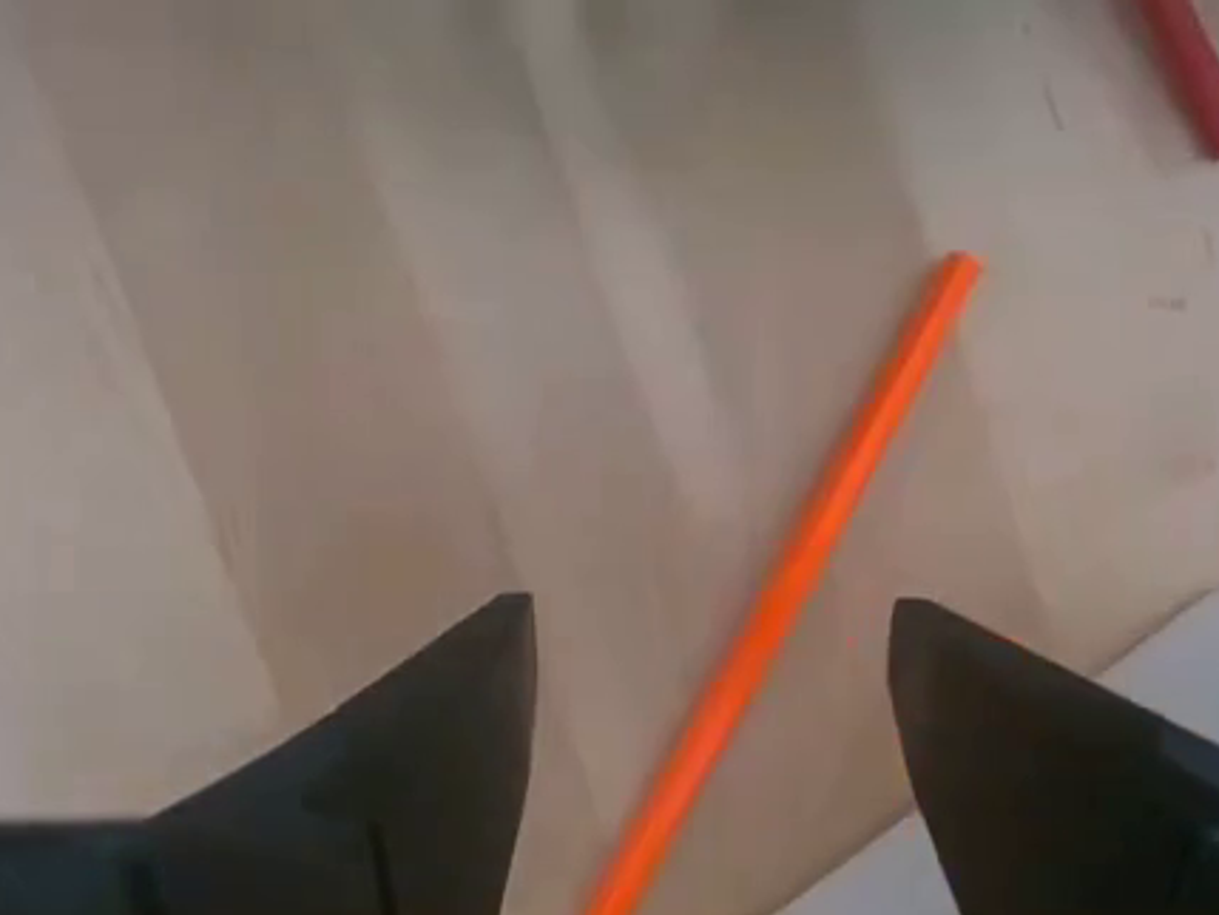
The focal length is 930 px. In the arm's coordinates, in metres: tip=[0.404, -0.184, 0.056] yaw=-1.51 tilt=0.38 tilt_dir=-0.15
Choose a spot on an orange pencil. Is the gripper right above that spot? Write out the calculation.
Orange pencil: pixel (794, 581)
Spot straight below the gripper: (649, 612)
Offset right in the image ≈ 0.027 m
Offset up in the image ≈ 0.006 m
Image right, in the arm's axes = (cos(yaw), sin(yaw)) = (cos(-1.51), sin(-1.51)) = (0.061, -0.998)
Image up, in the arm's axes = (-sin(yaw), cos(yaw)) = (0.998, 0.061)
Move = offset right × image right + offset up × image up = 0.027 × (0.061, -0.998) + 0.006 × (0.998, 0.061) = (0.008, -0.027) m
New position = tip + move = (0.404, -0.184) + (0.008, -0.027) = (0.412, -0.211) m
Distance to move = √(0.008² + (-0.027)²) = 0.028 m
Lined up (within 0.02 m)? 0.028 ≥ 0.02, so no
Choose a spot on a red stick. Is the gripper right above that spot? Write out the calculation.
Red stick: pixel (1203, 86)
Spot straight below the gripper: (649, 612)
Offset right in the image ≈ 0.102 m
Offset up in the image ≈ 0.098 m
Image right, in the arm's axes = (cos(yaw), sin(yaw)) = (cos(-1.51), sin(-1.51)) = (0.061, -0.998)
Image up, in the arm's axes = (-sin(yaw), cos(yaw)) = (0.998, 0.061)
Move = offset right × image right + offset up × image up = 0.102 × (0.061, -0.998) + 0.098 × (0.998, 0.061) = (0.104, -0.096) m
New position = tip + move = (0.404, -0.184) + (0.104, -0.096) = (0.508, -0.280) m
Distance to move = √(0.104² + (-0.096)²) = 0.142 m
Lined up (within 0.02 m)? 0.142 ≥ 0.02, so no
